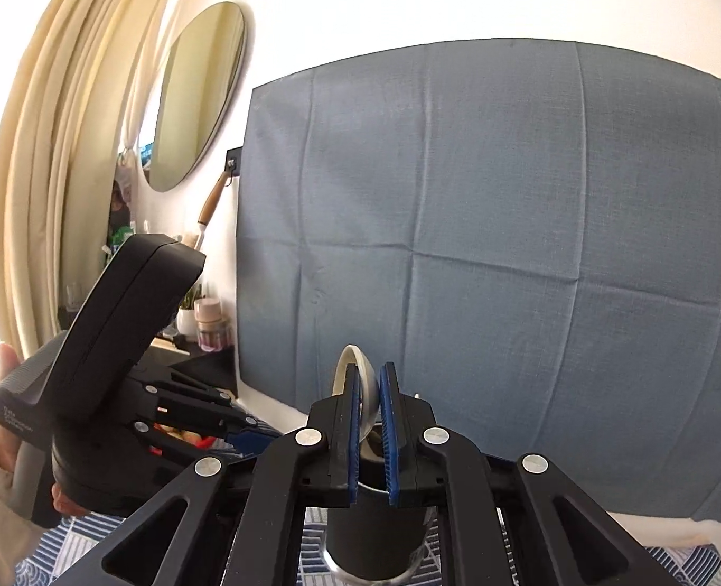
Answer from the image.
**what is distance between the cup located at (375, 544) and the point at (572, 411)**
10.6 inches.

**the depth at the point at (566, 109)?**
10.7 inches.

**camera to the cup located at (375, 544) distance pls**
8.7 inches.

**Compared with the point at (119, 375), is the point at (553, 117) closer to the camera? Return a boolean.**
False

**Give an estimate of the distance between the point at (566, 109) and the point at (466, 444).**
15.0 inches.

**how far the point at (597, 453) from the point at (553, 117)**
16.2 inches.

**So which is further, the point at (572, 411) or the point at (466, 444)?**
The point at (572, 411).

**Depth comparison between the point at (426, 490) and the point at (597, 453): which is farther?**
The point at (597, 453).

